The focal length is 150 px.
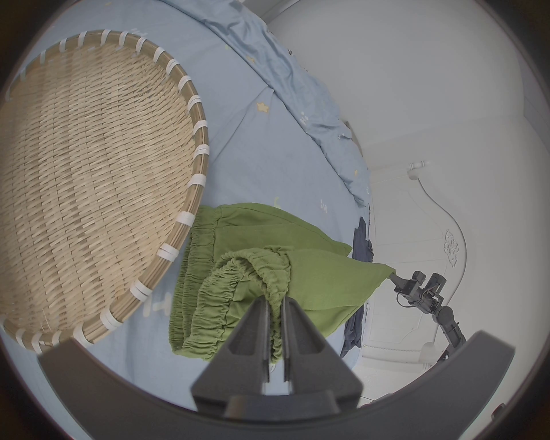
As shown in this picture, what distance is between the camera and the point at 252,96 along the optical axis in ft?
0.873

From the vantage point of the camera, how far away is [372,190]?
1.109 metres

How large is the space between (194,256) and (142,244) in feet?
0.174

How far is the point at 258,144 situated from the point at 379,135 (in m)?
1.683

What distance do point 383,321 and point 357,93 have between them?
1.752 m

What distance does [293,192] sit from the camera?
321mm

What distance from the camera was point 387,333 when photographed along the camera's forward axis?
60.7 centimetres

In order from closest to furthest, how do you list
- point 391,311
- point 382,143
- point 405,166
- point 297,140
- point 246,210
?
point 246,210 < point 297,140 < point 391,311 < point 405,166 < point 382,143

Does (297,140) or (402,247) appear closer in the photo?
(297,140)

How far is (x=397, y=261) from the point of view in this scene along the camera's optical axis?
0.762 m

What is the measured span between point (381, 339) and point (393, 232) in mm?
698

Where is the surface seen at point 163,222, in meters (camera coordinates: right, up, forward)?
(-0.099, -0.002, 0.113)

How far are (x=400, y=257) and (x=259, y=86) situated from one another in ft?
3.672

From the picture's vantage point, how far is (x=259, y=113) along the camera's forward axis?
0.905 ft

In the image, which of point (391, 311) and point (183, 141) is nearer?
point (183, 141)

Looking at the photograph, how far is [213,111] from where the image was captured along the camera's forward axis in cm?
19.5

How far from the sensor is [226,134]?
210 mm

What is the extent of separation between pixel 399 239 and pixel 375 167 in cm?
78.3

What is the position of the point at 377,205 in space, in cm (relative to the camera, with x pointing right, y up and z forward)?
(79.9, 11.5, 101.9)

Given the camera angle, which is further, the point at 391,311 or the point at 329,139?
the point at 391,311

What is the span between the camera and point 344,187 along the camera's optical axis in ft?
2.045

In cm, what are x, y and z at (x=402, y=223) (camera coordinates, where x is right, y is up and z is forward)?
(88.2, -2.1, 83.0)

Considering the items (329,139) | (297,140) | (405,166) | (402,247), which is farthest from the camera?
(405,166)
